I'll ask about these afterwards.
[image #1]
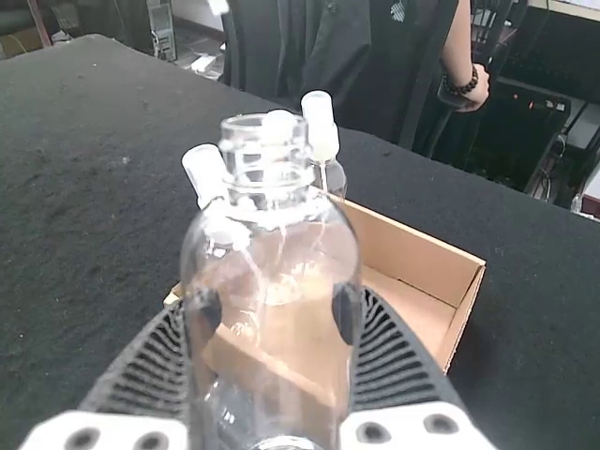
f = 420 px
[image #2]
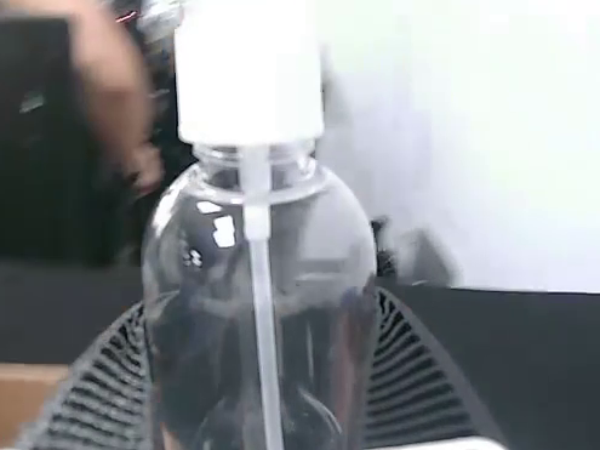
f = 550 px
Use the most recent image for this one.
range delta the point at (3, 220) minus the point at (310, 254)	585 mm
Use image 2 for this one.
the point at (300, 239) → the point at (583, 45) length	844 mm
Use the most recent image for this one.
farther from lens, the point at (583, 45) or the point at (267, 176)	the point at (583, 45)
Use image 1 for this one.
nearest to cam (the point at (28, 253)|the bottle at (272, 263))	the bottle at (272, 263)
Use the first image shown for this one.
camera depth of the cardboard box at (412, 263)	307 mm
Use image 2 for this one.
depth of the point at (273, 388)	104 mm
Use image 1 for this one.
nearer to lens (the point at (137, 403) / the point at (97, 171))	the point at (137, 403)
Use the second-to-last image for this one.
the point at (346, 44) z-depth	640 mm
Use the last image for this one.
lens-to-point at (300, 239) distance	99 mm
